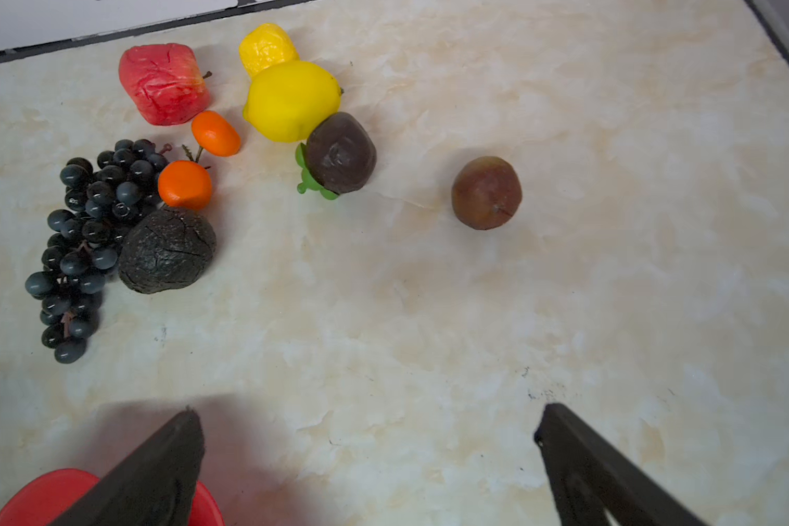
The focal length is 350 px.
(1) Measure the width of the brown pear at (486, 192) from the image.
Solution: about 2.0 inches
(2) how far away is the avocado at (167, 249) from the camera in this shot
Solution: about 10.1 inches
(3) Checking: how far is the brown pear at (486, 192) from my camera right now?
Solution: about 9.7 inches
